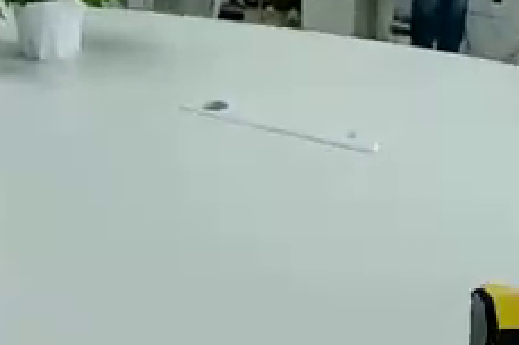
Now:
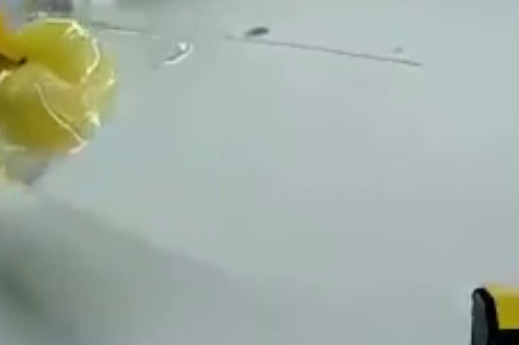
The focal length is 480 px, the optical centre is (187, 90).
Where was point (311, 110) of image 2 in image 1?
[263, 194]
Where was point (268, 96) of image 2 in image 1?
[223, 177]
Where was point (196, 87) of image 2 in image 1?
[154, 161]
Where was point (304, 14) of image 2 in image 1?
[268, 84]
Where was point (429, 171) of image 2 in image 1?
[368, 267]
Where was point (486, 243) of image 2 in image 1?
[413, 343]
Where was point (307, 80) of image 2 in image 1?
[262, 161]
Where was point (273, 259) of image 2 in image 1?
out of view
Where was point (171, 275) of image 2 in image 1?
out of view
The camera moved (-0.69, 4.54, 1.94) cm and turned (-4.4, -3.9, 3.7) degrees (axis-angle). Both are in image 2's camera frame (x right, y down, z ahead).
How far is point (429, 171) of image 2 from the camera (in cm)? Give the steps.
Match in image 1: (368, 267)
Lens distortion: too large to triangulate
Estimated depth ~ 34.3 cm
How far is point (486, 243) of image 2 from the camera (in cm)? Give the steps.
Match in image 1: (413, 343)
Lens distortion: too large to triangulate
Estimated depth ~ 25.6 cm
